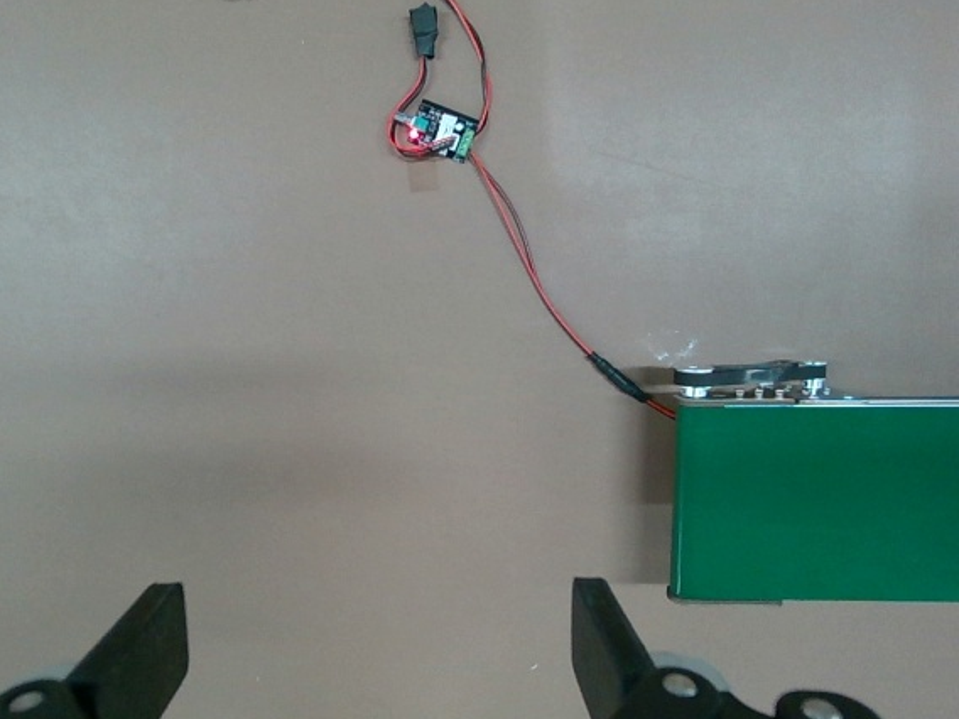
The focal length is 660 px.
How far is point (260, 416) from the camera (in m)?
0.561
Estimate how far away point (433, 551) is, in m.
0.569
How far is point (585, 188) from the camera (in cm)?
52.5
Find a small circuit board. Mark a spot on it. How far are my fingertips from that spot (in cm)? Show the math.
Where the fingertips would meet: at (382, 595), depth ≈ 16.4 cm
Small circuit board: at (436, 125), depth ≈ 51.6 cm
Ahead = object depth − fingertip depth = 51.6 − 16.4 = 35.2 cm
Right of the fingertips ≈ 2.0 cm
Down from the fingertips ≈ -23.8 cm
Total distance = √(ahead² + right² + down²) = √(35.2² + 2.0² + (-23.8)²) = 42.5 cm
